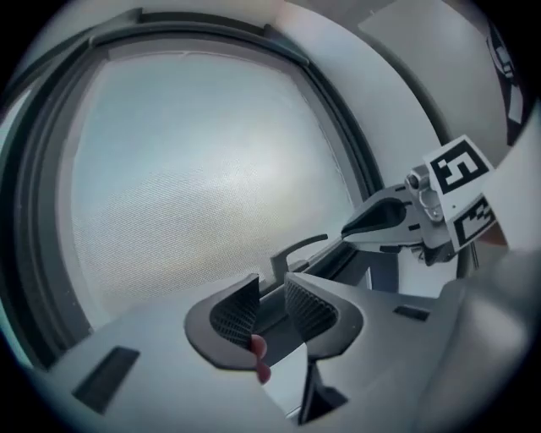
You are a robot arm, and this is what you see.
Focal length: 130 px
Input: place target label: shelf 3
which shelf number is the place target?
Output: The place target is shelf 3.
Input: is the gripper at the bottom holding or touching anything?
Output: I don't see any object held between its fingers.
Input: Given pixel (x=189, y=277) and pixel (x=215, y=171), return the one farther from the camera.
Output: pixel (x=215, y=171)
Input: how far away is the point seen at (x=296, y=249) from the camera in this shot
Use mm. Leave out the unit.
Output: 228
Input: Depth ordering question: pixel (x=306, y=153) in front of pixel (x=378, y=202) relative to the camera? Write 1 for yes and 0 for no.
Output: 0
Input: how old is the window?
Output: I can't tell the window's age from a photo.
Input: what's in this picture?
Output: A fisheye view past black ribbed gripper fingers toward a frosted window in a dark frame, with a second gripper carrying black-and-white markers on the right.
